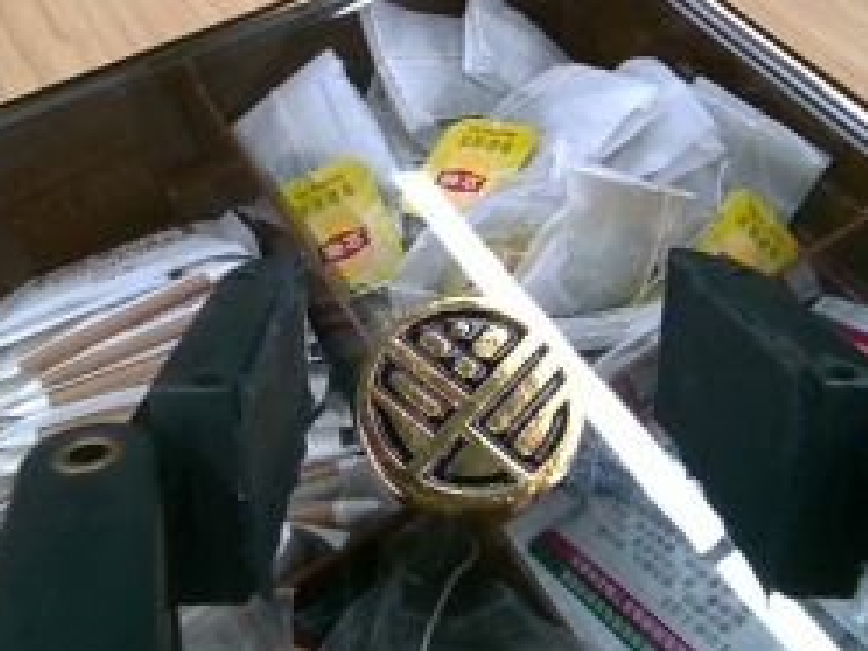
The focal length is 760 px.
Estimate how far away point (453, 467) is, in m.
0.104
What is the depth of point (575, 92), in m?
0.192
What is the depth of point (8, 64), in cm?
27.9
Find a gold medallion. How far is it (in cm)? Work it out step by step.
Position in the image: (467, 414)
Edges: (383, 346), (553, 481)
Span in the image = sqrt((553 - 383)**2 + (481 - 346)**2) = 217 px
Actual span ~ 3.0 cm
Depth = focal length * actual span / span in the image = 760 * 3.0 / 217 = 10.5 cm
